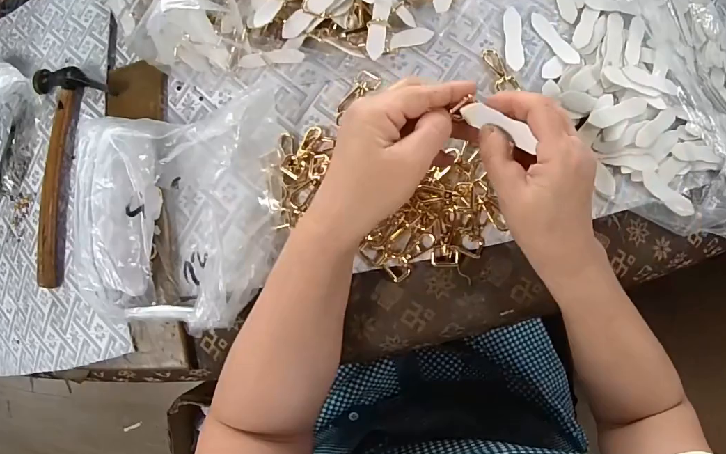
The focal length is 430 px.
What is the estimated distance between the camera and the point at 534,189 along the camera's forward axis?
0.26m

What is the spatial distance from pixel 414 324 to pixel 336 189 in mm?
141

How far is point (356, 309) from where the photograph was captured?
35.4 cm

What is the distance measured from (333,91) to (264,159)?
3.40 inches

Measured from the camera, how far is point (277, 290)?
11.30 inches

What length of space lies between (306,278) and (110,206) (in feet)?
0.65

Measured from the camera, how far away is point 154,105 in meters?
0.38

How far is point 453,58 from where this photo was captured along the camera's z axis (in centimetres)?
35.9

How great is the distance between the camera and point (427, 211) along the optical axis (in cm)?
34.4

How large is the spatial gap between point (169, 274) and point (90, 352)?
0.450 ft

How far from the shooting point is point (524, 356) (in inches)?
18.81

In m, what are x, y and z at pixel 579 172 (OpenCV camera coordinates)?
(0.137, -0.032, 0.244)

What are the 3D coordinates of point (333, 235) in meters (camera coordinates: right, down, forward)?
(-0.019, 0.006, 0.273)

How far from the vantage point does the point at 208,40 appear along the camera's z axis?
36.1 centimetres

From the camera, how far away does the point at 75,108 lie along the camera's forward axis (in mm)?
392

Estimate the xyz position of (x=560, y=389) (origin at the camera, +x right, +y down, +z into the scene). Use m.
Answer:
(0.226, 0.207, 0.450)

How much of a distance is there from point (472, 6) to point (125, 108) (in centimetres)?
36.9
